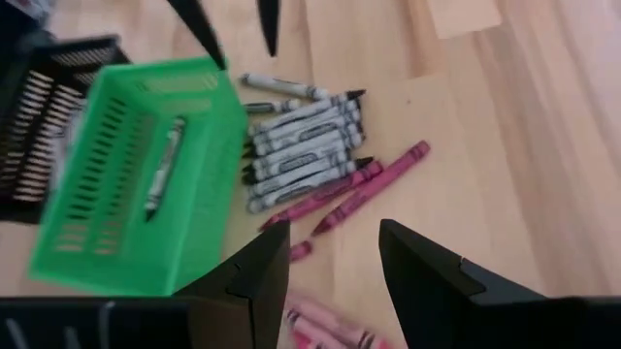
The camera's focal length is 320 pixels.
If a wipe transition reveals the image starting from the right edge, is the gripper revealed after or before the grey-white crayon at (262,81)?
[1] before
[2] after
[1]

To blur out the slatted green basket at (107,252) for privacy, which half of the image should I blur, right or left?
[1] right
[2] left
[2]

